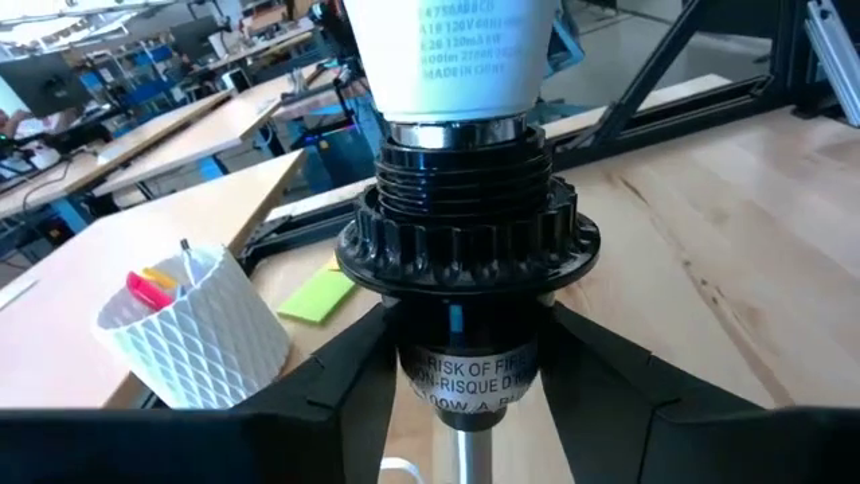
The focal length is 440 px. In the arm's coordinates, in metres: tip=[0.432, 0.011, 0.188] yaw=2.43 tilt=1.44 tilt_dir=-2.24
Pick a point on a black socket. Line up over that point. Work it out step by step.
Black socket: at (464, 256)
Spot straight below the gripper: (473, 321)
Error right in the picture ~ 0.006 m (measured in the arm's xy plane; from this camera angle, the point appears left of the landing spot)
Error up in the picture ~ -0.019 m (measured in the arm's xy plane; from this camera angle, the point appears above the landing spot)
Picture right, in the arm's axes = (cos(yaw), sin(yaw)) = (cos(2.43), sin(2.43)) = (-0.757, 0.653)
Picture up, in the arm's axes = (-sin(yaw), cos(yaw)) = (-0.653, -0.757)
Move = error right * picture right + error up * picture up = 0.006 * (-0.757, 0.653) + (-0.019) * (-0.653, -0.757) = (0.008, 0.018) m
Goal = tip + move = (0.432, 0.011) + (0.008, 0.018) = (0.440, 0.029) m
Distance to move = sqrt(0.008**2 + 0.018**2) = 0.01970 m
Lined up before moving (within 0.02 m)? 0.01970 < 0.02, so yes
